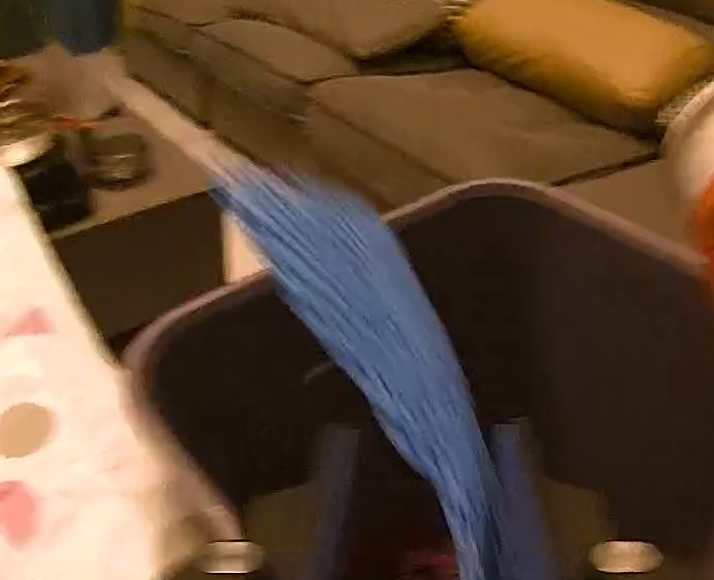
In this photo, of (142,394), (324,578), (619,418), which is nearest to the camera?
(324,578)

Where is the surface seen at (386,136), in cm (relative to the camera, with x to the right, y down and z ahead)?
(5.6, -31.0, 123.6)

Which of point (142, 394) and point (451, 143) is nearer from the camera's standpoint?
point (142, 394)

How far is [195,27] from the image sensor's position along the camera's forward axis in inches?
70.31

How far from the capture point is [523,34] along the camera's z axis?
1.437 m

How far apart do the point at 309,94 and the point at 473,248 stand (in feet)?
3.825

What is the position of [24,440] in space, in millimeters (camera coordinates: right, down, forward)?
(-140, 61, 228)

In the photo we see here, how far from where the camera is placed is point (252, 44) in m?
1.607

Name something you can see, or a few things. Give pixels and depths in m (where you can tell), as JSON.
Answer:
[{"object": "grey trash bin", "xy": [192, 343], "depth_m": 0.230}, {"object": "blue foam net", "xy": [377, 333]}]

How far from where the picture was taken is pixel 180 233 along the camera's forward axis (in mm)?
908

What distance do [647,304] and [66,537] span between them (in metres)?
0.269

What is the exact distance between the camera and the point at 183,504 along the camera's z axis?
0.215m

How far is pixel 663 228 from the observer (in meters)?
0.940

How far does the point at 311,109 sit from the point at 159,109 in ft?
3.380

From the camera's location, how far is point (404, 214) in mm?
288

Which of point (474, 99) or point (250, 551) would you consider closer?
point (250, 551)

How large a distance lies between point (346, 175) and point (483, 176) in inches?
15.02

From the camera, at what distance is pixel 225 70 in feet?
5.459
